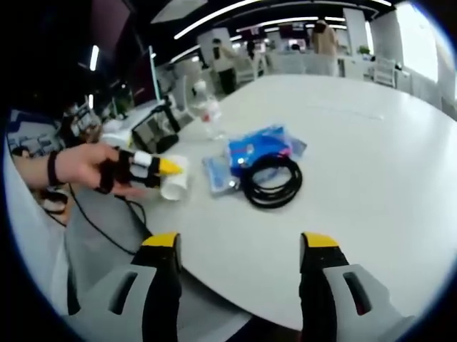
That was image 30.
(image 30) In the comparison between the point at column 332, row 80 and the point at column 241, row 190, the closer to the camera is the point at column 241, row 190.
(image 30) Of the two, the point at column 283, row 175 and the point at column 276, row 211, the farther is the point at column 283, row 175.
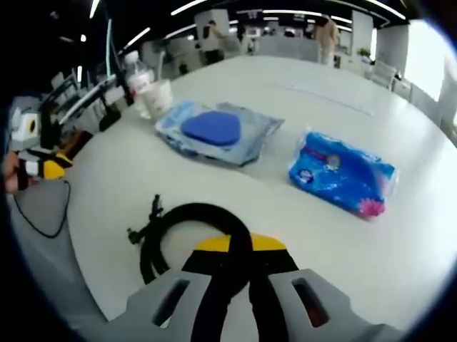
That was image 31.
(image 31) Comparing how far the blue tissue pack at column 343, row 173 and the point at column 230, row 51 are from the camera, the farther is the point at column 230, row 51.
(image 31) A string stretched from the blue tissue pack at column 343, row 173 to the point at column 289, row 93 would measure 25 centimeters.
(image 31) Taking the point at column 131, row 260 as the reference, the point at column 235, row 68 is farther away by 45 centimeters.
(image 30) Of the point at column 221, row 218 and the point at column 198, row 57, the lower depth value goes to the point at column 221, row 218.
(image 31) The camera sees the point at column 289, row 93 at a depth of 32 centimeters.
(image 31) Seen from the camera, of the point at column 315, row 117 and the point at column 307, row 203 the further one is the point at column 315, row 117.
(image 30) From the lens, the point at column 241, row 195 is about 27 centimeters away.
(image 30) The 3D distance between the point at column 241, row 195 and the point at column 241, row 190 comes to 1 centimeter.
